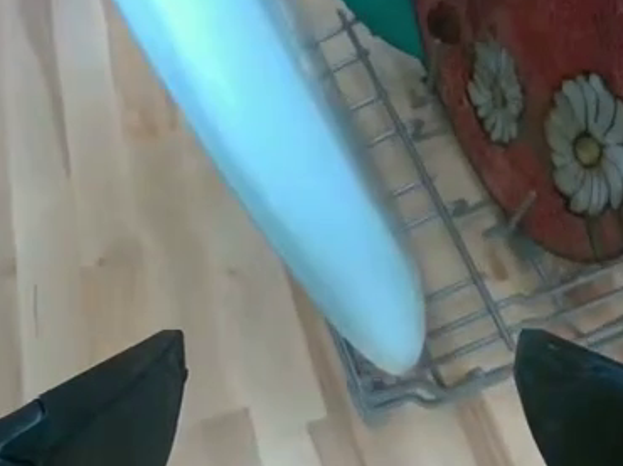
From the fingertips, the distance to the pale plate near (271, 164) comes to 4.4 cm.
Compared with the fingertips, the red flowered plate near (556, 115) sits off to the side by 9.8 cm right.
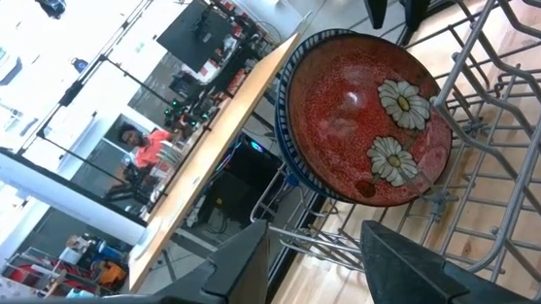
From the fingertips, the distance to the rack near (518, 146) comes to 32.1 cm.
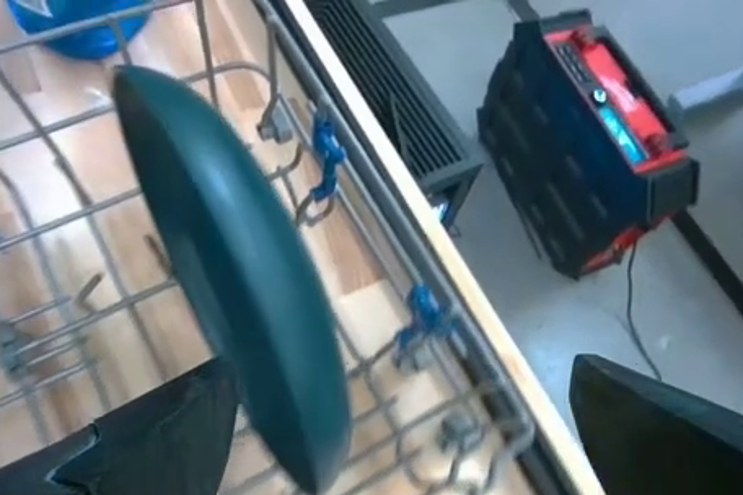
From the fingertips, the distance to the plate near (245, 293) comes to 6.9 cm.
